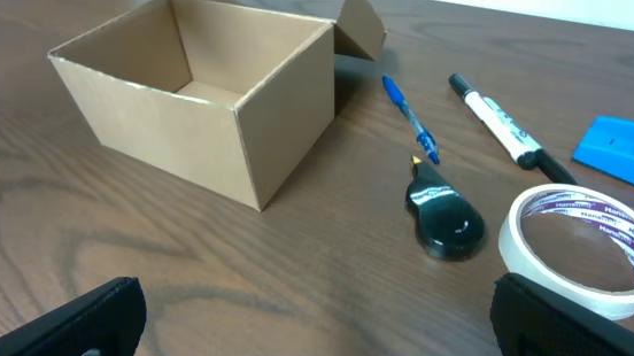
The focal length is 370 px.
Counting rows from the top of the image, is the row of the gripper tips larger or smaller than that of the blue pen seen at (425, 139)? larger
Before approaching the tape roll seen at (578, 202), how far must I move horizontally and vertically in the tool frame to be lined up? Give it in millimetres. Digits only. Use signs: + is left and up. -189, -62
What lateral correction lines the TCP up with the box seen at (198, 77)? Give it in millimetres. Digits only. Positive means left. +138
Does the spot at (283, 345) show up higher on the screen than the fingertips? nope
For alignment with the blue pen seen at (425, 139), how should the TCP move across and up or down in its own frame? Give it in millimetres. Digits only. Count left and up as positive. -98, -44
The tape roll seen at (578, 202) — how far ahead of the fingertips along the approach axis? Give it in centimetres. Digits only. 16.1
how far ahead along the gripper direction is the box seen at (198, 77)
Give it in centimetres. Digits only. 36.7
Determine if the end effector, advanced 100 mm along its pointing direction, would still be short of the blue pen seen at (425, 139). yep
